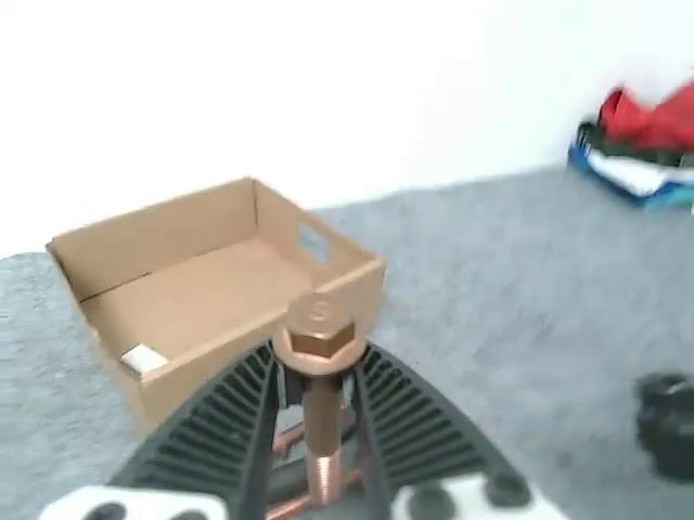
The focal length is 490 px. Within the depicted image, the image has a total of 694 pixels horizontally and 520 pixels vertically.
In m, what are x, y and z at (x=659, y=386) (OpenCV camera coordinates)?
(0.111, 0.044, 0.173)

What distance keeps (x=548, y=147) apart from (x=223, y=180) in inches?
17.39

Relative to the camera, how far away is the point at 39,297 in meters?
0.425

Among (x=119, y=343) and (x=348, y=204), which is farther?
(x=348, y=204)

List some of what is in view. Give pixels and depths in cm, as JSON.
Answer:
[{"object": "box", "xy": [131, 255], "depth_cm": 41.9}]

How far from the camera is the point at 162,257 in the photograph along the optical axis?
1.437 ft

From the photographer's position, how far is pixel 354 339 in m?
0.115

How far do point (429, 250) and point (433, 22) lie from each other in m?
0.236

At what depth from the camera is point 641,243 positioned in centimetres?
54.1

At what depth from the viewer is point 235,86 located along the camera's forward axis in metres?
0.464

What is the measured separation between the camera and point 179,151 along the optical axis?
477 millimetres

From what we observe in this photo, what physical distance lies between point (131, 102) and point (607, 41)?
564 mm

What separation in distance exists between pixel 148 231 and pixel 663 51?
695mm

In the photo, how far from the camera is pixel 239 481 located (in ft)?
0.264

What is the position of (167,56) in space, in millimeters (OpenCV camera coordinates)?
(-154, -176, 426)

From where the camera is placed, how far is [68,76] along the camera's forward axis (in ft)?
1.327

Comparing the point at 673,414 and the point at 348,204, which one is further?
the point at 348,204

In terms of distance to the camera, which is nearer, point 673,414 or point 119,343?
point 673,414
